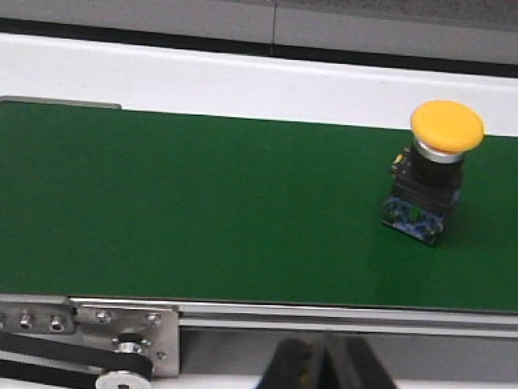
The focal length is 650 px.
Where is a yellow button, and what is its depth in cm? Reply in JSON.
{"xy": [446, 127], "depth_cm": 33.3}
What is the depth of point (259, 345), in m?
0.396
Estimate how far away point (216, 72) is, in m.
0.573
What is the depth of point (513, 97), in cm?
60.2
